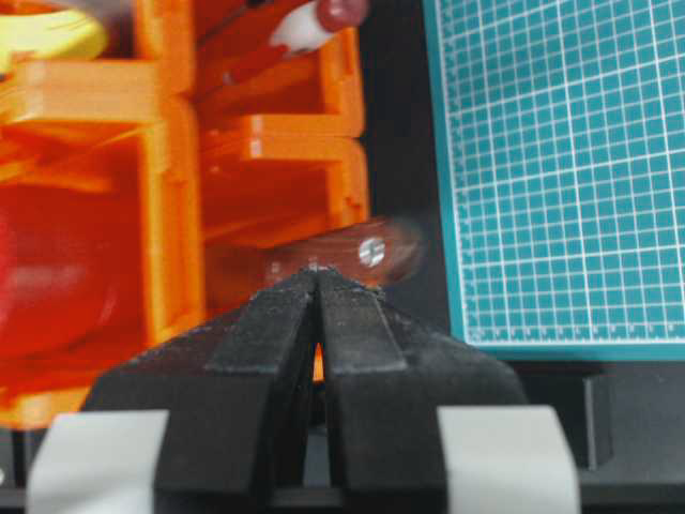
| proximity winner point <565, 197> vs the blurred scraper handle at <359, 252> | the blurred scraper handle at <359, 252> |
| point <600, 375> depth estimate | 38.3 centimeters |
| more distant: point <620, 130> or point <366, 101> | point <366, 101> |
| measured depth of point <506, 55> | 42.5 centimeters |
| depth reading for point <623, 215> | 37.8 centimeters |
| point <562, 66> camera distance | 40.2 centimeters |
